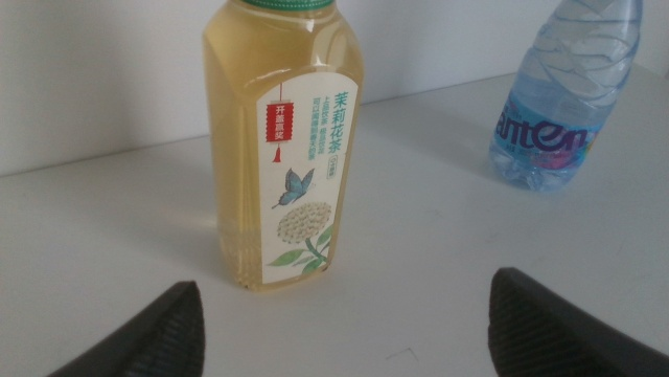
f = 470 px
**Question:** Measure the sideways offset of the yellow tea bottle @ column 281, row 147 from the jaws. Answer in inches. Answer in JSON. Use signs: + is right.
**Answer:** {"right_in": -1.0}

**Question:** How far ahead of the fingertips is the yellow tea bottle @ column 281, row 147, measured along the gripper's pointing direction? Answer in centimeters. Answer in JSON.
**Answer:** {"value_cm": 8.1}

